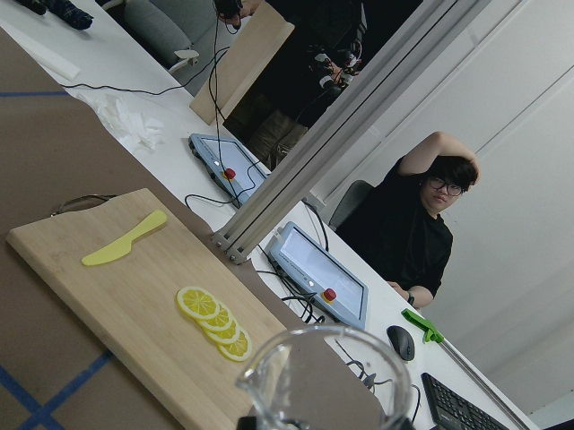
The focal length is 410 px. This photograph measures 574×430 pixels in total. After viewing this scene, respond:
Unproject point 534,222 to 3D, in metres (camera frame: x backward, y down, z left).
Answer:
(-2.359, 0.051, -1.401)

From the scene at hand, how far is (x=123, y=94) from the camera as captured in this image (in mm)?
1093

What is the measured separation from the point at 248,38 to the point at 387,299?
89.3 centimetres

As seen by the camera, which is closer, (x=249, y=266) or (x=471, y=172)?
(x=249, y=266)

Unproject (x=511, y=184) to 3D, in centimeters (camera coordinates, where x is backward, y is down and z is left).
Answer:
(-233.2, -16.7, -125.8)

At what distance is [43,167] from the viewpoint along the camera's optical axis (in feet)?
1.868

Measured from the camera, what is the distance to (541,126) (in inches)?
86.88

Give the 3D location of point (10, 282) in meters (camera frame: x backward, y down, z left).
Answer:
(-0.423, 0.071, 0.284)

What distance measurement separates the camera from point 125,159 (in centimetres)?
70.9

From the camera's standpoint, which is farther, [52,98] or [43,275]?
[52,98]

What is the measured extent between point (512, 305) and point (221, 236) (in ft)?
7.908

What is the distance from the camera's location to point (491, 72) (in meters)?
2.195

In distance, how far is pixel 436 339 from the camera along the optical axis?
1.296 meters

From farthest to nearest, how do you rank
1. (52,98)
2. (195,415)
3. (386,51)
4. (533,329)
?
(533,329) > (52,98) > (386,51) > (195,415)

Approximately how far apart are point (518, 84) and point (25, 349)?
2.448 meters

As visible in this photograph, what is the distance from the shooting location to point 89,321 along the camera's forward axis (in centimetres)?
44.0

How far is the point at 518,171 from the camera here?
2.303 m

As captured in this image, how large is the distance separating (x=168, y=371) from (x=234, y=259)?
0.849ft

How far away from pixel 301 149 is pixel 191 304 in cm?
26.8

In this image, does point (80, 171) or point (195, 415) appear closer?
point (195, 415)

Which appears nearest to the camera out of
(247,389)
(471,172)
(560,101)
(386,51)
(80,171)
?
(247,389)

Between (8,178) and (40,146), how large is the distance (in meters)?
0.094

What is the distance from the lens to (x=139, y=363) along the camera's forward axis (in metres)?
0.436
